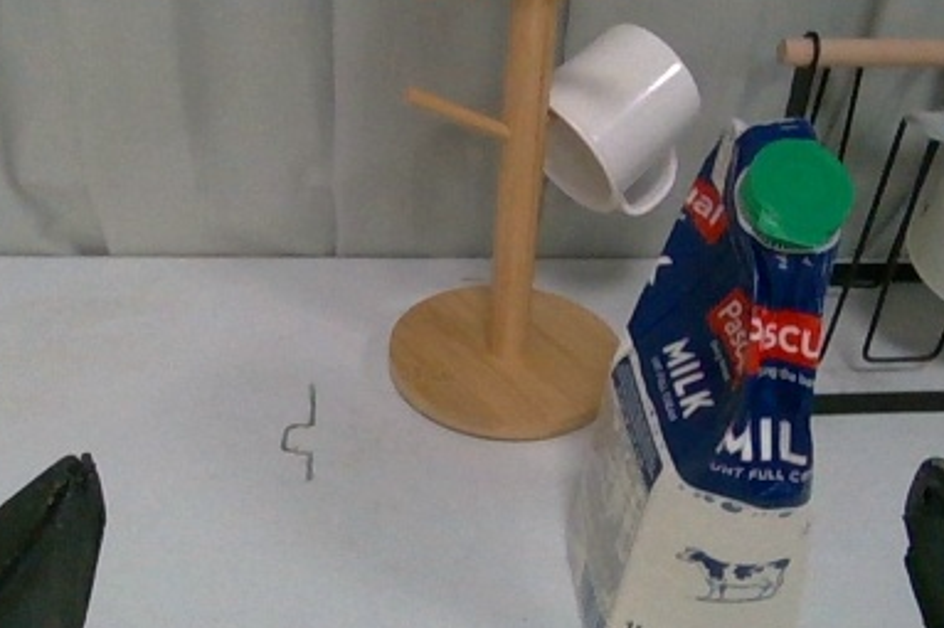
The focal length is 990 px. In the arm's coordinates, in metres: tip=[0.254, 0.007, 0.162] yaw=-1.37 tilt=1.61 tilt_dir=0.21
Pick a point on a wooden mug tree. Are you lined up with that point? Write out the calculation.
Wooden mug tree: at (504, 360)
Spot straight below the gripper: below the picture
Offset right in the picture ~ 0.053 m
Offset up in the picture ~ 0.346 m
Picture right, in the arm's axes = (cos(yaw), sin(yaw)) = (cos(-1.37), sin(-1.37)) = (0.199, -0.980)
Picture up, in the arm's axes = (-sin(yaw), cos(yaw)) = (0.980, 0.199)
Move = offset right * picture right + offset up * picture up = 0.053 * (0.199, -0.980) + 0.346 * (0.980, 0.199) = (0.350, 0.017) m
Goal = tip + move = (0.254, 0.007) + (0.350, 0.017) = (0.604, 0.024) m
Distance to move = sqrt(0.350**2 + 0.017**2) = 0.350 m
Lined up (within 0.02 m)? 0.350 >= 0.02, so no
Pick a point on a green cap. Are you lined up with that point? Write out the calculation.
Green cap: at (794, 195)
Spot straight below the gripper: below the picture
Offset right in the picture ~ 0.101 m
Offset up in the picture ~ 0.164 m
Picture right, in the arm's axes = (cos(yaw), sin(yaw)) = (cos(-1.37), sin(-1.37)) = (0.199, -0.980)
Picture up, in the arm's axes = (-sin(yaw), cos(yaw)) = (0.980, 0.199)
Move = offset right * picture right + offset up * picture up = 0.101 * (0.199, -0.980) + 0.164 * (0.980, 0.199) = (0.181, -0.066) m
Goal = tip + move = (0.254, 0.007) + (0.181, -0.066) = (0.435, -0.059) m
Distance to move = sqrt(0.181**2 + (-0.066)**2) = 0.193 m
Lined up (within 0.02 m)? 0.193 >= 0.02, so no
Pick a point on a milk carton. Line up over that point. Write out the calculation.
Milk carton: at (696, 488)
Spot straight below the gripper: below the picture
Offset right in the picture ~ 0.086 m
Offset up in the picture ~ 0.150 m
Picture right, in the arm's axes = (cos(yaw), sin(yaw)) = (cos(-1.37), sin(-1.37)) = (0.199, -0.980)
Picture up, in the arm's axes = (-sin(yaw), cos(yaw)) = (0.980, 0.199)
Move = offset right * picture right + offset up * picture up = 0.086 * (0.199, -0.980) + 0.150 * (0.980, 0.199) = (0.164, -0.054) m
Goal = tip + move = (0.254, 0.007) + (0.164, -0.054) = (0.418, -0.047) m
Distance to move = sqrt(0.164**2 + (-0.054)**2) = 0.173 m
Lined up before the move (within 0.02 m)? 0.173 >= 0.02, so no
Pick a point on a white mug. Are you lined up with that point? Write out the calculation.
White mug: at (624, 97)
Spot straight below the gripper: below the picture
Offset right in the picture ~ 0.097 m
Offset up in the picture ~ 0.351 m
Picture right, in the arm's axes = (cos(yaw), sin(yaw)) = (cos(-1.37), sin(-1.37)) = (0.199, -0.980)
Picture up, in the arm's axes = (-sin(yaw), cos(yaw)) = (0.980, 0.199)
Move = offset right * picture right + offset up * picture up = 0.097 * (0.199, -0.980) + 0.351 * (0.980, 0.199) = (0.363, -0.025) m
Goal = tip + move = (0.254, 0.007) + (0.363, -0.025) = (0.617, -0.018) m
Distance to move = sqrt(0.363**2 + (-0.025)**2) = 0.364 m
Lined up (within 0.02 m)? 0.364 >= 0.02, so no
